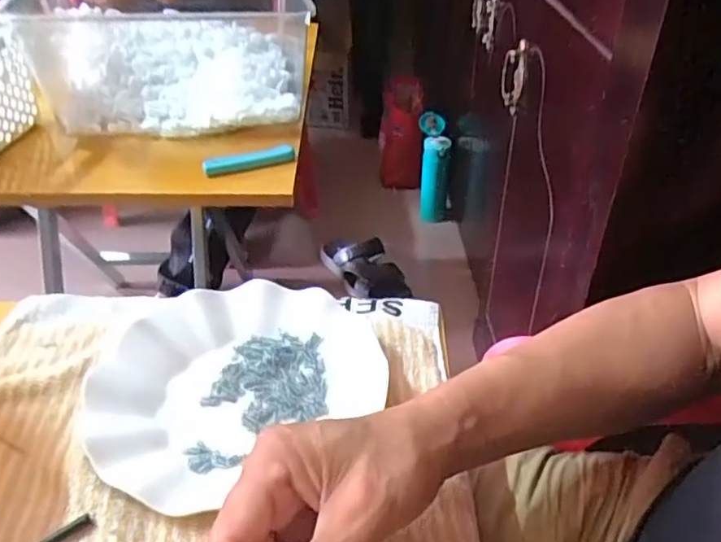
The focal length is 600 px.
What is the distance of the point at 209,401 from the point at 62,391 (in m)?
0.099

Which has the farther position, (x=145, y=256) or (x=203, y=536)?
(x=145, y=256)

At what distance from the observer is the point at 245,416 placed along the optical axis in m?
0.398

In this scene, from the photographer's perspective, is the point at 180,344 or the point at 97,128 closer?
the point at 180,344

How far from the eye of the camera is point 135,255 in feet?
4.096

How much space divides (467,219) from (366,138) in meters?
0.590

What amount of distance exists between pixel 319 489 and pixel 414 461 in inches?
1.73

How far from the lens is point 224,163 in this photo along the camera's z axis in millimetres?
659

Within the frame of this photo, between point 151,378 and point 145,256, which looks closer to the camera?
point 151,378

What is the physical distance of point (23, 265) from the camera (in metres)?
1.586

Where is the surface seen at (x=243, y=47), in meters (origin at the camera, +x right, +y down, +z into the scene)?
(-0.150, -0.297, 0.829)

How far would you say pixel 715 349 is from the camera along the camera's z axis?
1.202ft

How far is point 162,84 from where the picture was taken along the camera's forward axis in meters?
0.789

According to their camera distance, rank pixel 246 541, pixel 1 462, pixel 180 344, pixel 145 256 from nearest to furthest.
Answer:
1. pixel 246 541
2. pixel 1 462
3. pixel 180 344
4. pixel 145 256

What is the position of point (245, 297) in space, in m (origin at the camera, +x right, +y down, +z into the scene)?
(-0.084, 0.021, 0.465)

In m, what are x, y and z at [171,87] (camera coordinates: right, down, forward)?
(-0.229, -0.228, 0.784)

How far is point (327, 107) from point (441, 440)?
1.678 metres

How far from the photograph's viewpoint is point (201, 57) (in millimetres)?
820

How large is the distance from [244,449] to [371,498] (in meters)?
0.144

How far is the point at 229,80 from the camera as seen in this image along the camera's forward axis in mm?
785

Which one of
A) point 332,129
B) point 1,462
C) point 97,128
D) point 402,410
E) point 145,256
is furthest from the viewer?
point 332,129

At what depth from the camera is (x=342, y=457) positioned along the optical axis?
269mm

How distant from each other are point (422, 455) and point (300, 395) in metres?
0.149
